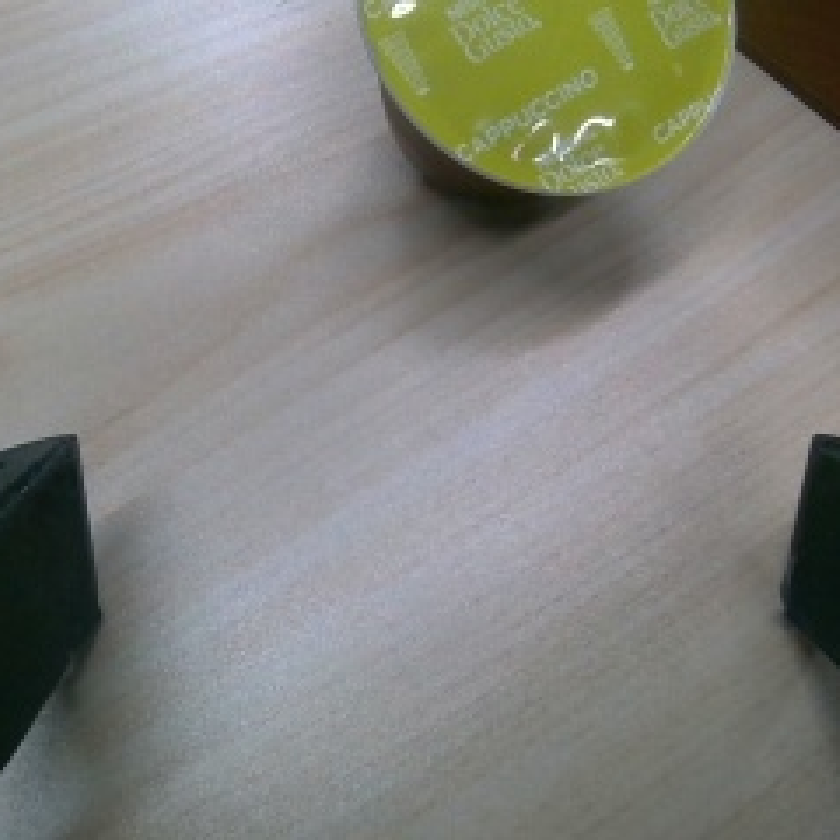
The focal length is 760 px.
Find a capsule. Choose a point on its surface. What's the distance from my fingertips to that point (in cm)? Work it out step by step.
Where the fingertips would meet: pixel (425, 470), depth ≈ 11.4 cm
Capsule: pixel (547, 82), depth ≈ 10.3 cm
Ahead = object depth - fingertip depth = 10.3 - 11.4 = -1.1 cm
Right of the fingertips ≈ 1.6 cm
Down from the fingertips ≈ -5.4 cm
Straight-line distance = sqrt(ahead^2 + right^2 + down^2) = sqrt((-1.1)^2 + 1.6^2 + (-5.4)^2) = 5.7 cm
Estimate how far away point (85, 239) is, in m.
0.13
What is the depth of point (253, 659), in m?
0.10
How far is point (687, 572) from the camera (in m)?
0.10
